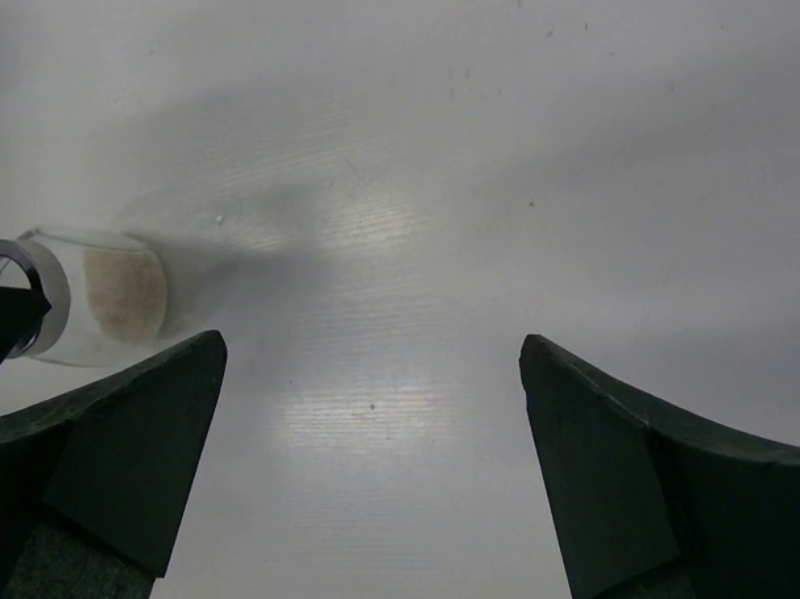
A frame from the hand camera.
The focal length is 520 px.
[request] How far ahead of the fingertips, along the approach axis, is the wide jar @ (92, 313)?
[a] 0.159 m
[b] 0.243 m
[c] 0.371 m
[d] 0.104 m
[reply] d
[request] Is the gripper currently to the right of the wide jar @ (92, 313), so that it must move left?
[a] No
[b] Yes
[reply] b
